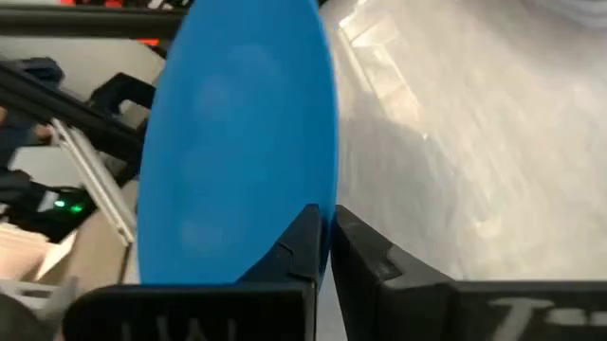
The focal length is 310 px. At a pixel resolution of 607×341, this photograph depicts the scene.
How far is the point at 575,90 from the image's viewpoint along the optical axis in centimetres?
10.8

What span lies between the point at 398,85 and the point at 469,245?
0.091 m

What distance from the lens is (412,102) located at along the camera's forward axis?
0.505 feet

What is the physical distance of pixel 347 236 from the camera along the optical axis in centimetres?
7.9

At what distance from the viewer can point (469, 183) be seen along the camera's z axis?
0.389 ft

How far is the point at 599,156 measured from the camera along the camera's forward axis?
9.6 cm

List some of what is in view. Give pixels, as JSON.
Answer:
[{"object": "plate", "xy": [237, 142]}]

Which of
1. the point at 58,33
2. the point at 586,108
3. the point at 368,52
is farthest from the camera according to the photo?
the point at 58,33

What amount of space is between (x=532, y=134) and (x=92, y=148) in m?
0.411

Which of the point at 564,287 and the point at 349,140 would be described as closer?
the point at 564,287

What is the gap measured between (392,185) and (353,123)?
0.049 metres

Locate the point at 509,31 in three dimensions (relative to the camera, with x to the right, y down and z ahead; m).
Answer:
(0.092, -0.062, 0.135)

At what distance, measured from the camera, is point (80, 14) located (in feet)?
0.886

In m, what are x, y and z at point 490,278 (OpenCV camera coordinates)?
(0.062, 0.036, 0.101)

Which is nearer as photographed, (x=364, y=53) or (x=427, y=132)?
(x=427, y=132)

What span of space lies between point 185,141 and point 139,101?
26.8 centimetres

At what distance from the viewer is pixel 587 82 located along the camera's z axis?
0.107 m

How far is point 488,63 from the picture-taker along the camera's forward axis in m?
0.135
